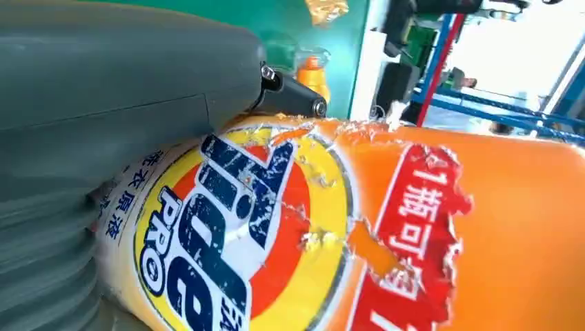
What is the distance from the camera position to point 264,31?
1.403ft

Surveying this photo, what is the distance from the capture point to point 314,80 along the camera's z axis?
0.503m

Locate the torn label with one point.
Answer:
(227,228)
